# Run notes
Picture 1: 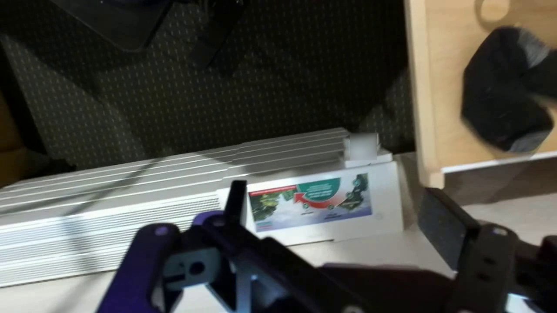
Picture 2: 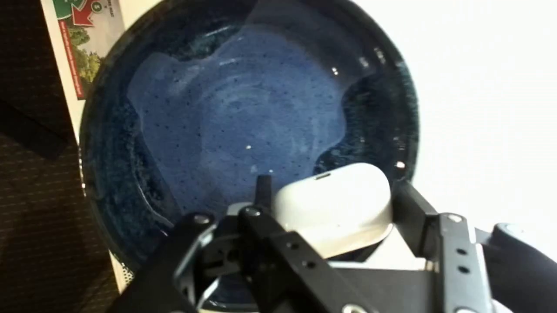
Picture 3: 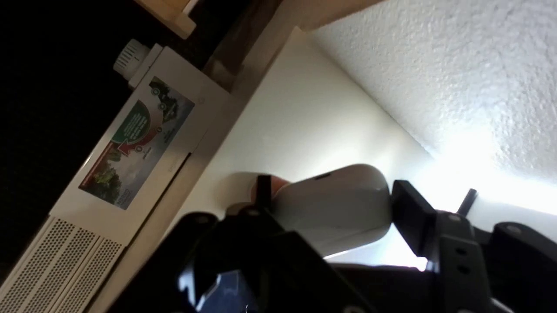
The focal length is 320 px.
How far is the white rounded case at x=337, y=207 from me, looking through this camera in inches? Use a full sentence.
Looking through the camera, the white rounded case at x=337, y=207 is about 6.3 inches away.

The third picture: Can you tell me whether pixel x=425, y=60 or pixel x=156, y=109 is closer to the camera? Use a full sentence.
Of pixel x=156, y=109 and pixel x=425, y=60, the one nearer the lens is pixel x=425, y=60.

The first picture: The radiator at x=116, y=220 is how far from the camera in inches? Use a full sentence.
From where the picture was taken, the radiator at x=116, y=220 is about 22.1 inches away.

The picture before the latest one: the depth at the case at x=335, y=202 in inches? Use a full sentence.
Along the camera's viewing axis, the case at x=335, y=202 is 6.0 inches out.

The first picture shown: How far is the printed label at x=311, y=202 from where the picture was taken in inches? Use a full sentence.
Measured from the camera, the printed label at x=311, y=202 is 21.6 inches away.

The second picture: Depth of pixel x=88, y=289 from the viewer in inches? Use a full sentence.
Along the camera's viewing axis, pixel x=88, y=289 is 42.9 inches out.

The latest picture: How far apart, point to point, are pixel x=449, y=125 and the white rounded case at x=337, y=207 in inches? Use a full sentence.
A string stretched from pixel x=449, y=125 to the white rounded case at x=337, y=207 would measure 13.9 inches.

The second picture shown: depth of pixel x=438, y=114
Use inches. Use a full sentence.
The camera sees pixel x=438, y=114 at a depth of 13.2 inches.

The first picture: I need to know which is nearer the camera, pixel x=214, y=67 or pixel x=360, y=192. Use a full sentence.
Of pixel x=360, y=192 and pixel x=214, y=67, the one nearer the lens is pixel x=360, y=192.

